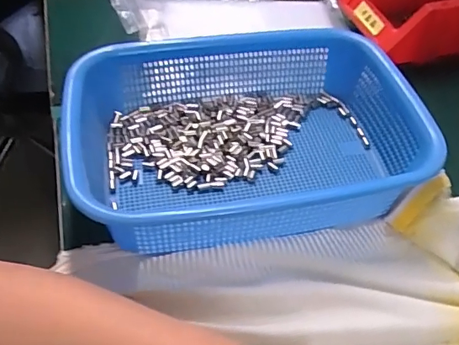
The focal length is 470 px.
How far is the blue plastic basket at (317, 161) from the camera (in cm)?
40.6
